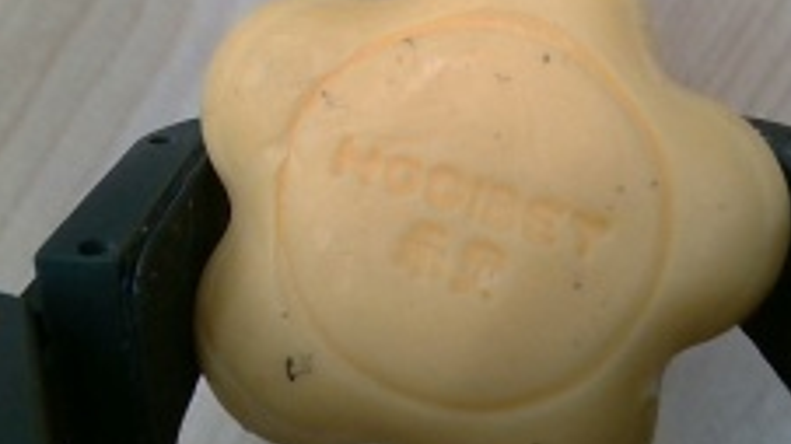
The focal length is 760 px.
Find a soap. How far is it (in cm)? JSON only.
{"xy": [512, 218], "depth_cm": 6.3}
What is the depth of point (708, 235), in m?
0.064
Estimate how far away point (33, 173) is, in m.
0.145
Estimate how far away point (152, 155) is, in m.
0.082
